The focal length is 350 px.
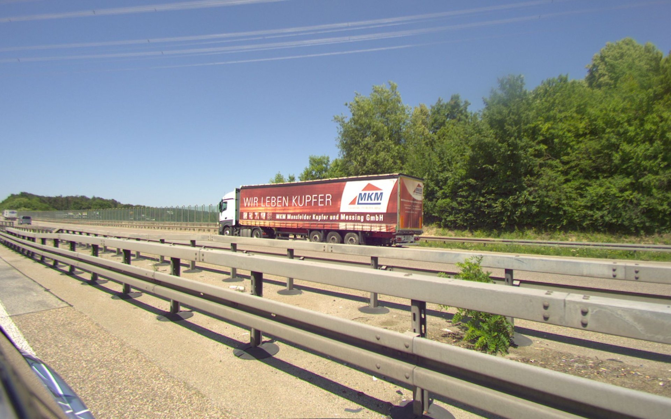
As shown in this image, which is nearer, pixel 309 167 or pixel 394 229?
pixel 394 229

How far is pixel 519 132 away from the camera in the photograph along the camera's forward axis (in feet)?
77.2

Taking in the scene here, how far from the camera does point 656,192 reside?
794 inches

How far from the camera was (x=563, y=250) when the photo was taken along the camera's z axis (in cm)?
1933

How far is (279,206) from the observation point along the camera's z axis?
2288 centimetres

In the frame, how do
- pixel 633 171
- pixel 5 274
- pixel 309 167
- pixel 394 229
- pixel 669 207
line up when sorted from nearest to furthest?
pixel 5 274, pixel 394 229, pixel 669 207, pixel 633 171, pixel 309 167

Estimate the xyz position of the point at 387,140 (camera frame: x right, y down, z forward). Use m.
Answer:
(4.92, -5.69, 30.28)

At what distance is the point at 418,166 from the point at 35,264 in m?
27.3

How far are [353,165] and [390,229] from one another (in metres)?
14.1

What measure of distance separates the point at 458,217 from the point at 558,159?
38.3ft

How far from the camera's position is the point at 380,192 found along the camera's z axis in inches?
698

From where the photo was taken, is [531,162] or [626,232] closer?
[626,232]

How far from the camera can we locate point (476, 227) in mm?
26713

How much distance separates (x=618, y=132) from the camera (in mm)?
21198

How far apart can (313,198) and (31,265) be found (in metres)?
13.2

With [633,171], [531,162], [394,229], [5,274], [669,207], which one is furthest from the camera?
[531,162]

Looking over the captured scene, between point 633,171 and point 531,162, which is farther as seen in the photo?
point 531,162

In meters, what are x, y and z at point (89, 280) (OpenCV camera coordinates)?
(-5.34, 1.56, 7.76)

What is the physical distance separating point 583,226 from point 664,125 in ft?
27.5

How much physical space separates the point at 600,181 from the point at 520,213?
193 inches

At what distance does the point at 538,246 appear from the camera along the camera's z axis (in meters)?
19.9

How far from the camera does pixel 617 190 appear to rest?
20417 mm

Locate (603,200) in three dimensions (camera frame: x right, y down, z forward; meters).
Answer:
(16.85, -0.46, 21.49)
